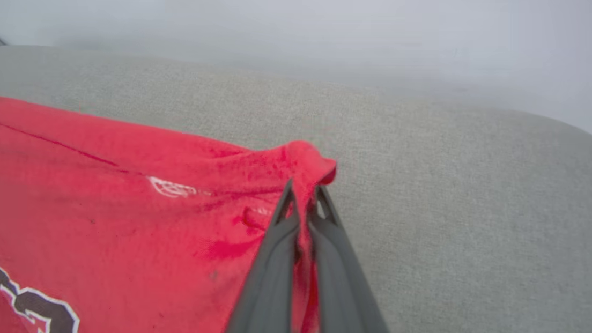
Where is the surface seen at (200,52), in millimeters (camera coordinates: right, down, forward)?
(-202, -242, 554)

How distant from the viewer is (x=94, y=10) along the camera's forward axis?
53.1 cm

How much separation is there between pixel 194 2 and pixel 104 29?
26.8 cm

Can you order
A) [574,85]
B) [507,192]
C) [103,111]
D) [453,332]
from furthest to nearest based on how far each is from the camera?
[574,85] > [103,111] > [507,192] > [453,332]

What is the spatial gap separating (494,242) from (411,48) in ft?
1.088

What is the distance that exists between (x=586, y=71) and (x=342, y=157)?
43.5cm

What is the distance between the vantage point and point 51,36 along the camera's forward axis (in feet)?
2.092

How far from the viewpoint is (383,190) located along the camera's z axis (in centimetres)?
26.2

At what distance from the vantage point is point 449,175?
269mm

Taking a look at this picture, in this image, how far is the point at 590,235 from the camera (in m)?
0.237

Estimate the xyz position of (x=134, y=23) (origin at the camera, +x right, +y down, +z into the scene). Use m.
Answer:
(-0.330, -0.293, 0.530)

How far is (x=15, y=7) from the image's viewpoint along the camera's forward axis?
580mm

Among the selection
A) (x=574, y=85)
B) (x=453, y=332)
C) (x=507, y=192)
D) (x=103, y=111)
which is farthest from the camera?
(x=574, y=85)

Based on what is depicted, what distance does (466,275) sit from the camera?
0.727ft

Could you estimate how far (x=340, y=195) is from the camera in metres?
0.260

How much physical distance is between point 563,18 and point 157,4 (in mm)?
644

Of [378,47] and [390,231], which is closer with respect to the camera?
[390,231]

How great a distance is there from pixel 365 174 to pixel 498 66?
34.2 centimetres

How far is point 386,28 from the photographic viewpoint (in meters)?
0.411

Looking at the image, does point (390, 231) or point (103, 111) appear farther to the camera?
point (103, 111)

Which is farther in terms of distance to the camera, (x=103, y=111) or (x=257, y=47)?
(x=257, y=47)

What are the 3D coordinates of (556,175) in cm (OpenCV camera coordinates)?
(28.6, 0.9, 27.0)

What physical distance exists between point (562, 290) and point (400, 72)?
38.7cm
